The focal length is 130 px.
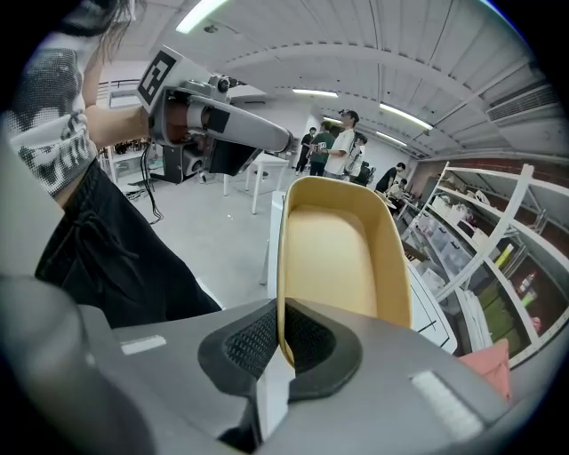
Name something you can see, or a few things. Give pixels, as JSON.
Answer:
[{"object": "container", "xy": [342, 259]}]

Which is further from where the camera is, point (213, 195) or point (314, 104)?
point (314, 104)

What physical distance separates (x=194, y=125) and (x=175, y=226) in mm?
1846

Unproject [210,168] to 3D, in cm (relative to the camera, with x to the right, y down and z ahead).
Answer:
(-10.5, -8.4, 16.7)

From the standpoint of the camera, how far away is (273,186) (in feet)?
10.480

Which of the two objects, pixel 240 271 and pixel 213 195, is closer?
pixel 240 271

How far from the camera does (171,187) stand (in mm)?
2122

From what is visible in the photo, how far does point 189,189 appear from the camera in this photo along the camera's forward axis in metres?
2.214

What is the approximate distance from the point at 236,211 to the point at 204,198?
67.8 centimetres

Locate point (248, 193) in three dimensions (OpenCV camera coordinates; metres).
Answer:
(-0.718, -0.685, 2.570)

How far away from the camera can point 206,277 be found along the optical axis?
1.067 metres

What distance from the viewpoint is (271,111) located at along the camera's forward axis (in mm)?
4784

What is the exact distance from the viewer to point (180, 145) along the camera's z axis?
12.0 cm

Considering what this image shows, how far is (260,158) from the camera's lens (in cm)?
161.9

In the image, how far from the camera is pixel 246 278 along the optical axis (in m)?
1.175

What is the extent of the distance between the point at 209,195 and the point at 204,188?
1.143 feet

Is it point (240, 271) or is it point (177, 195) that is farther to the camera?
point (177, 195)

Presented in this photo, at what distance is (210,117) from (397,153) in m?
7.023
